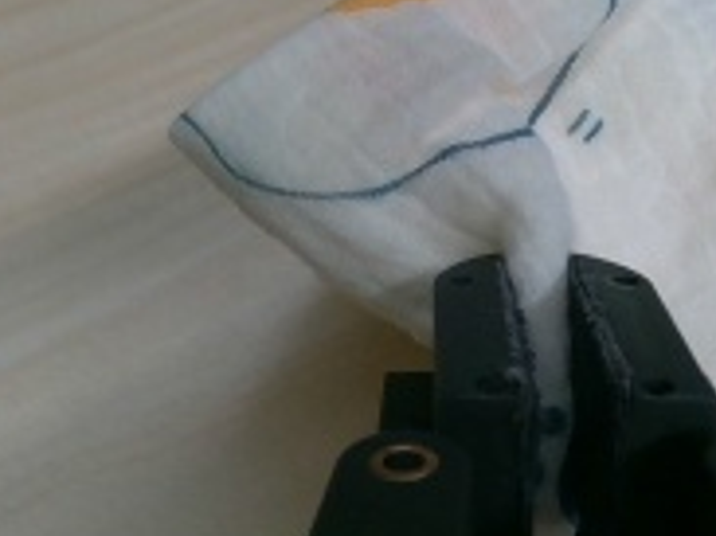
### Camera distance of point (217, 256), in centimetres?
18.4 centimetres

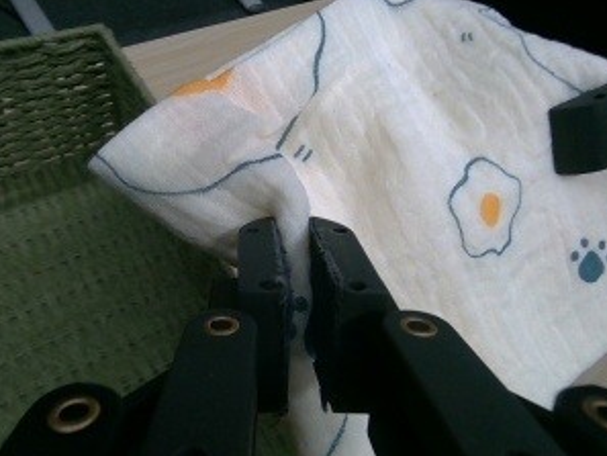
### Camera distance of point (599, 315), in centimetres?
15.6 centimetres

